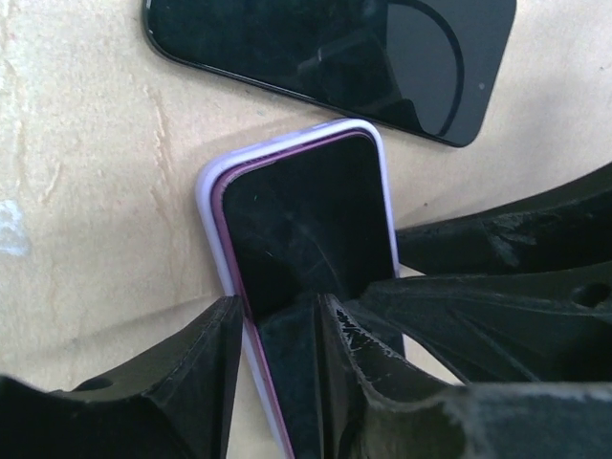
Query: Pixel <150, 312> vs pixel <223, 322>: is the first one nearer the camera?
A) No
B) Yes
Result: A) No
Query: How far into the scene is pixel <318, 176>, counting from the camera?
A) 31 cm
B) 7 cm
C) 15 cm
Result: C) 15 cm
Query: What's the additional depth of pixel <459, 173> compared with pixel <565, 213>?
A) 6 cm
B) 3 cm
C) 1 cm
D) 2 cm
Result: A) 6 cm
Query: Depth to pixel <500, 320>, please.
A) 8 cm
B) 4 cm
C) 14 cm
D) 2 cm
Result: C) 14 cm
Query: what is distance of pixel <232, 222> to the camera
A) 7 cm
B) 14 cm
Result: B) 14 cm
